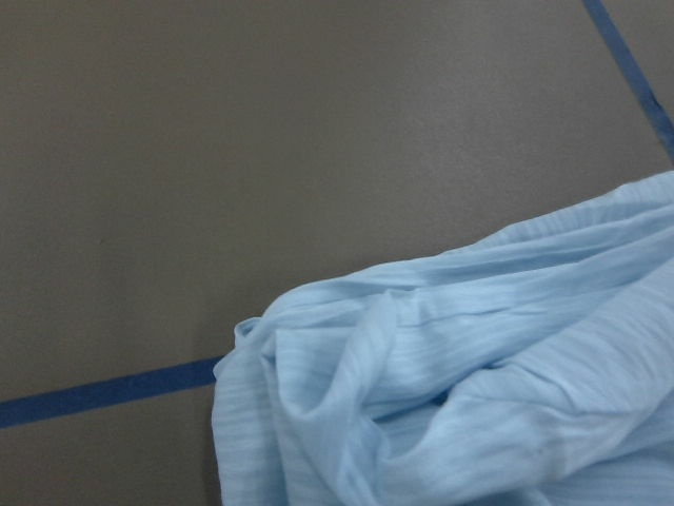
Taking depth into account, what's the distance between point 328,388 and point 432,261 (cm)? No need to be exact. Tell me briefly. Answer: Approximately 7 centimeters.
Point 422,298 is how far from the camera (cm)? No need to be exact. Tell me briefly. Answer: The depth is 18 centimeters.
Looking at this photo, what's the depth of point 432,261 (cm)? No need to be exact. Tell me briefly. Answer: About 20 centimeters from the camera.
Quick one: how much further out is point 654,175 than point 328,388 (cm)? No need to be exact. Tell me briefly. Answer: Point 654,175 is farther by 5 centimeters.
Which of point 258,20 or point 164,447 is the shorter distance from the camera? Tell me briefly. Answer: Point 164,447 sits closer.
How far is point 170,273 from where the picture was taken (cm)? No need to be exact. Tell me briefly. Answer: Somewhere near 21 centimeters.
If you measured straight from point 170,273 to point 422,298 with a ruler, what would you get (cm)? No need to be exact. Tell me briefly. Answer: They're about 11 centimeters apart.
